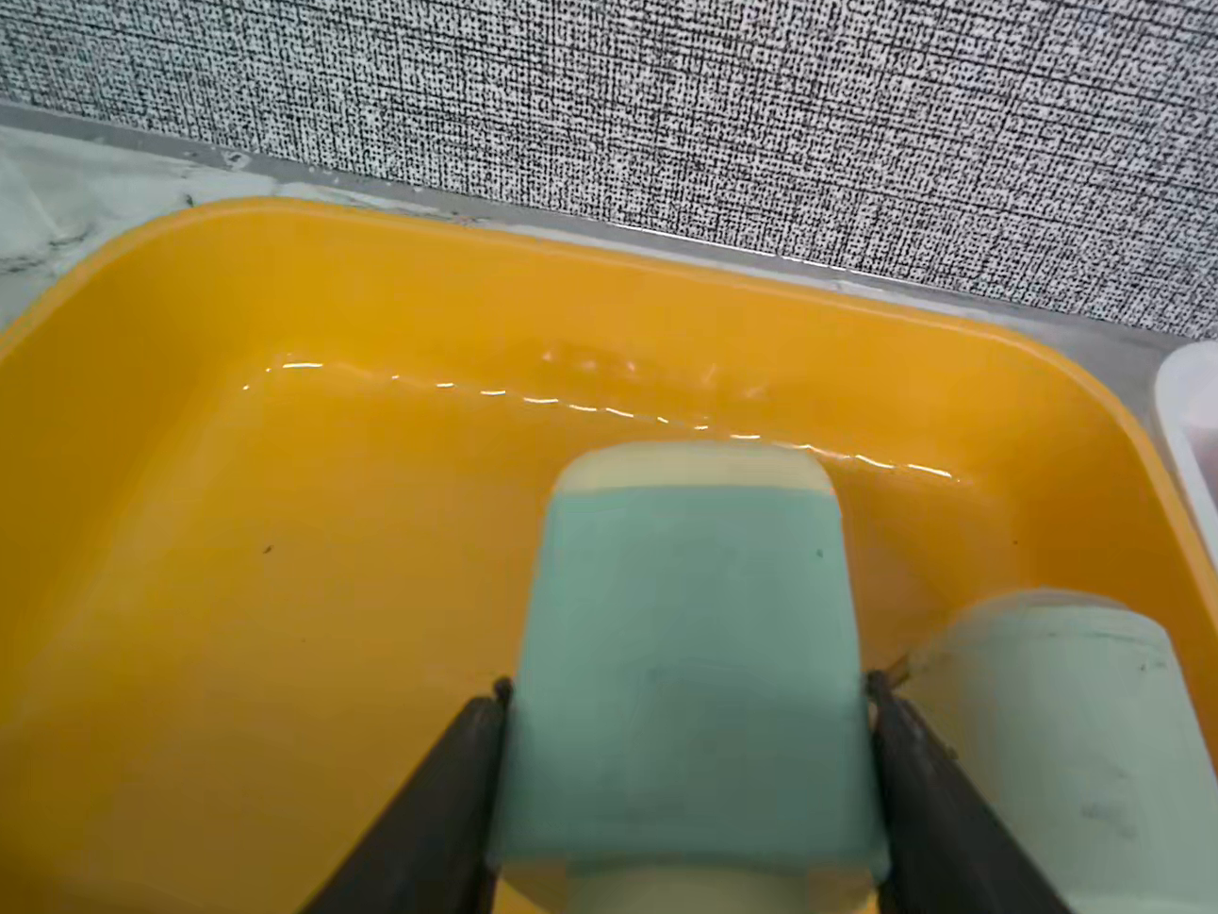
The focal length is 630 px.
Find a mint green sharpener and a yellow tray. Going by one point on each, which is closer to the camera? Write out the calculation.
Mint green sharpener: at (683, 569), depth ≈ 9.1 cm
Yellow tray: at (144, 402), depth ≈ 21.6 cm
Comparison: 9.1 < 21.6
Answer: mint green sharpener
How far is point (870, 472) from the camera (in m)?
0.264
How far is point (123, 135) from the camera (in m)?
0.367
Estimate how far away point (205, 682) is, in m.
0.191
